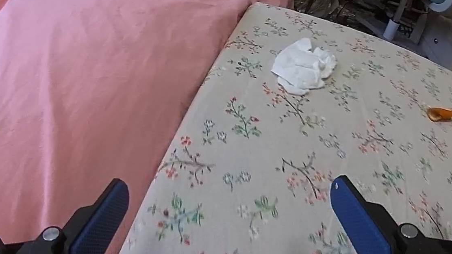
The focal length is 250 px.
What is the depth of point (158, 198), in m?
0.186
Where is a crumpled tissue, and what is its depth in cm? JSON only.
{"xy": [304, 67], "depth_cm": 30.7}
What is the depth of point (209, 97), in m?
0.267
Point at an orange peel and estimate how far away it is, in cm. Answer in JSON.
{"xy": [441, 113], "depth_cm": 27.9}
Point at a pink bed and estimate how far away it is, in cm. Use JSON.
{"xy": [67, 66], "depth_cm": 21.2}
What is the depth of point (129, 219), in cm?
17.3
